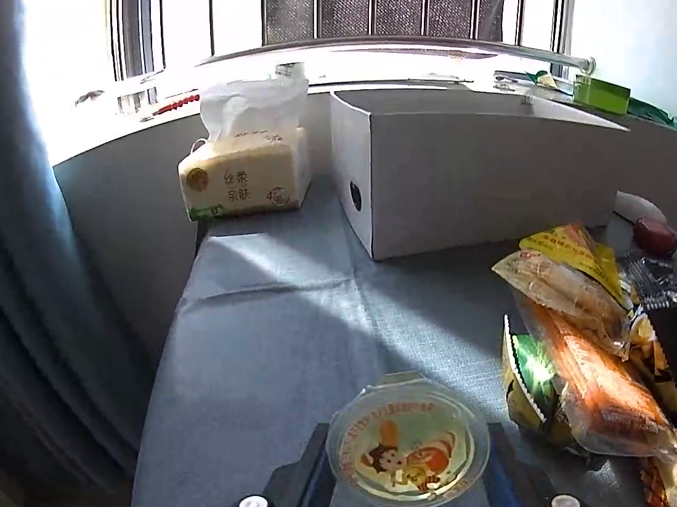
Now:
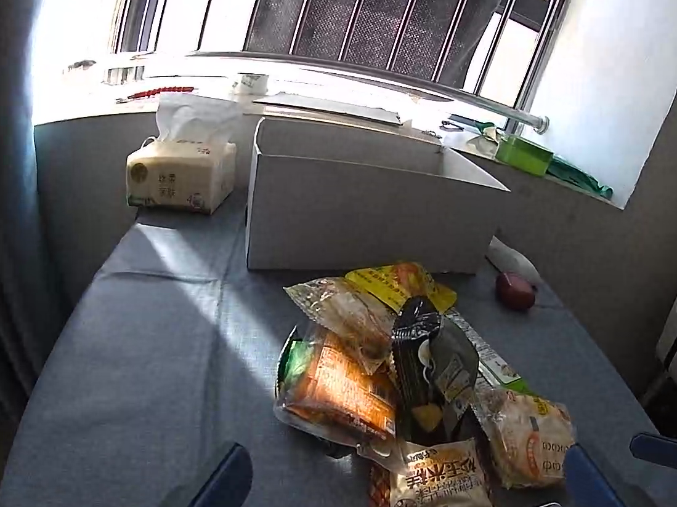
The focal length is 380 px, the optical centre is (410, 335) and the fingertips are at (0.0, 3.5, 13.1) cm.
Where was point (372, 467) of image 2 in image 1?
[641, 470]
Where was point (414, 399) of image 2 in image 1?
out of view
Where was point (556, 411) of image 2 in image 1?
out of view
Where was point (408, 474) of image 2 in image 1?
out of view
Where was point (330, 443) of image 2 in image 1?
[590, 454]
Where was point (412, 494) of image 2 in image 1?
out of view
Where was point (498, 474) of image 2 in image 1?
out of view
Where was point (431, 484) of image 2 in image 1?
out of view
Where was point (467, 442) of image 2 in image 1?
out of view
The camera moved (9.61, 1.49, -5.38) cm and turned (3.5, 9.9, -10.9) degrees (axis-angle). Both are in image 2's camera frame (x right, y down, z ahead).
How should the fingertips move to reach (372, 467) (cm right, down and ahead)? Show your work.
Match in image 1: (641, 470)
Lens distortion: too large to triangulate
Depth by eye ≈ 22.3 cm
Right of the camera ≈ -2.3 cm
Down from the camera ≈ 8.2 cm
From the fingertips = (right, down, depth) − fingertips = (-2.3, 8.2, 22.3) − (0.0, 3.5, 13.1) = (-2.3, 4.7, 9.2) cm
Between the fingers? no
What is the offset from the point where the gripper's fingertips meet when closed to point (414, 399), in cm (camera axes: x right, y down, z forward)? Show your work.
Match in image 1: out of view, so can't triangulate
Depth by eye ≈ 22.4 cm
Right of the camera = (x − centre x) × depth ÷ focal length = (414 − 410) × 22.4 ÷ 380 = 0.2 cm
Down from the camera = (y − centre y) × depth ÷ focal length = (399 − 335) × 22.4 ÷ 380 = 3.8 cm
From the fingertips = (right, down, depth) − fingertips = (0.2, 3.8, 22.4) − (0.0, 3.5, 13.1) = (0.2, 0.3, 9.3) cm
Between the fingers? no
